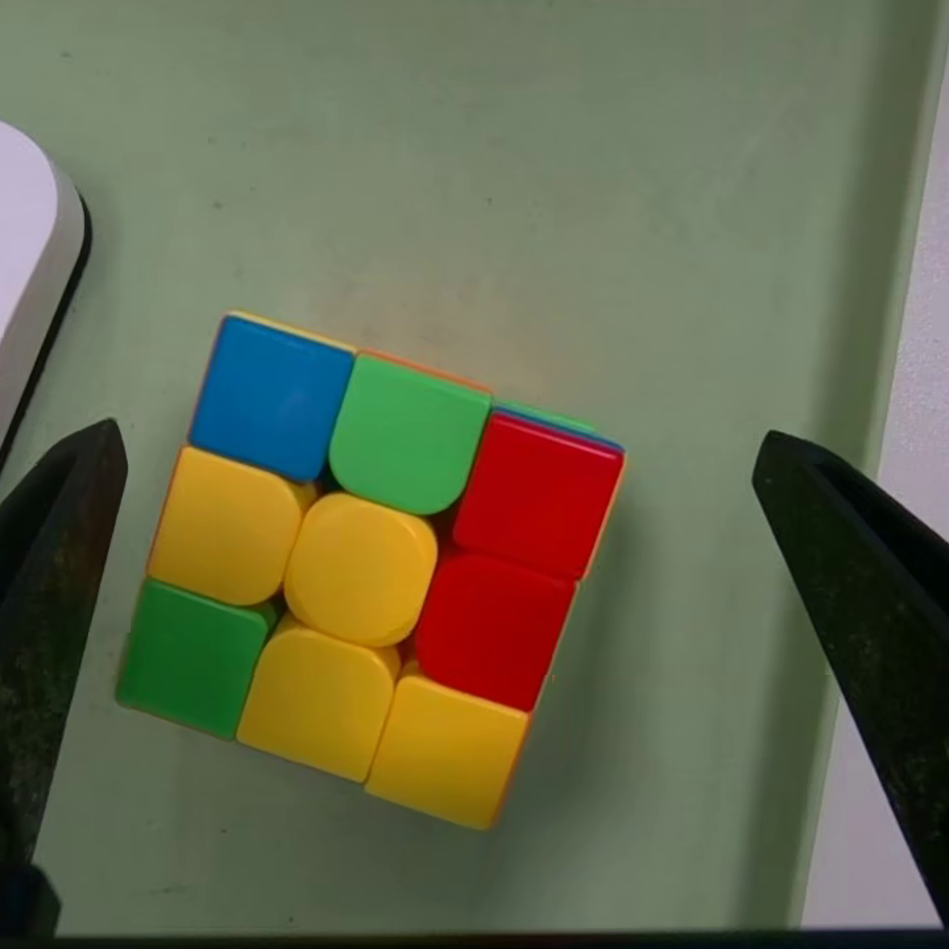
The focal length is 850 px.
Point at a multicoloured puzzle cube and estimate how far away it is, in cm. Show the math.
Pixel: (386, 512)
Edge pixels: (166, 497), (559, 637)
Size in the image = √((559 − 166)² + (637 − 497)²) = 417 px
Physical size ≈ 5.4 cm
Depth = focal length × physical size / size in the image = 850 × 5.4 / 417 = 11.0 cm
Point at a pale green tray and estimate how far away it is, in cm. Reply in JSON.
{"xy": [568, 195], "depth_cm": 15.9}
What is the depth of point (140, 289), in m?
0.165
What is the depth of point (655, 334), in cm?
16.0
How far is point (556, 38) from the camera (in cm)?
15.6
